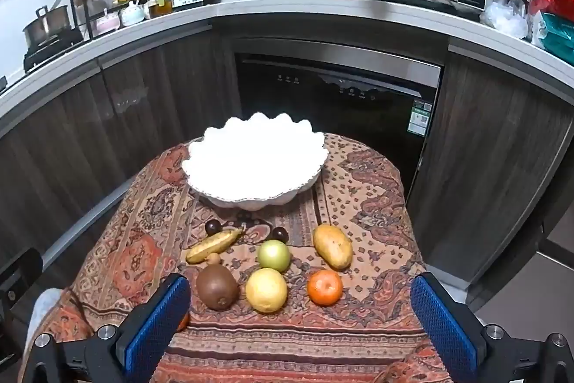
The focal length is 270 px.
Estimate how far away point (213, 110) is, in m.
0.819
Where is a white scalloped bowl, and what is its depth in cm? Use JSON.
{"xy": [251, 164], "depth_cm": 57.3}
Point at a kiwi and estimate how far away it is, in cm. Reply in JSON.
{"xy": [217, 288], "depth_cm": 32.3}
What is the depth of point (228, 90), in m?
0.827
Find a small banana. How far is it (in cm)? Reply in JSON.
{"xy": [217, 243], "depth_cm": 40.7}
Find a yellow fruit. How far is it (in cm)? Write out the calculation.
Position in the image: (265, 288)
Edge pixels: (245, 290), (287, 290)
Span in pixels = 287 - 245 = 42 px
True span ≈ 5.3 cm
Distance from the camera = focal length × true span / span in pixels = 270 × 5.3 / 42 = 34.1 cm
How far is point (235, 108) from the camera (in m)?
0.873
